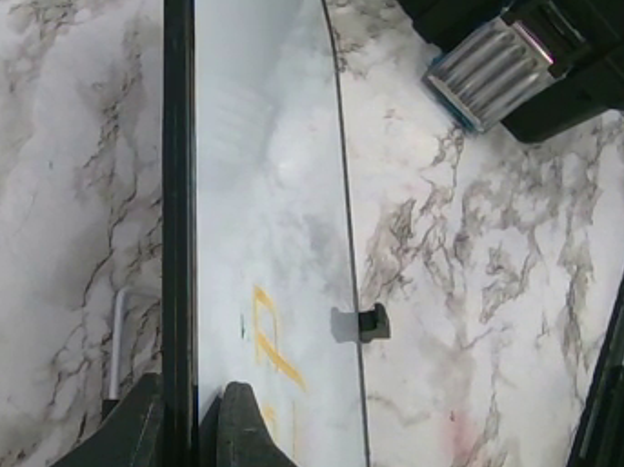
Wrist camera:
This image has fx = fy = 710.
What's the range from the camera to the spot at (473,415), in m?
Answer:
0.487 meters.
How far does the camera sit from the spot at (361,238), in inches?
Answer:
19.0 inches.
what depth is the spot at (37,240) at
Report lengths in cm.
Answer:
34.6 centimeters.
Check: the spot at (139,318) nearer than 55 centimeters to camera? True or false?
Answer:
True.
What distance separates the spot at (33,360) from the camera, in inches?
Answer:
12.7 inches.
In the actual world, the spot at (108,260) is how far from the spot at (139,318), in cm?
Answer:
3.5 centimeters.
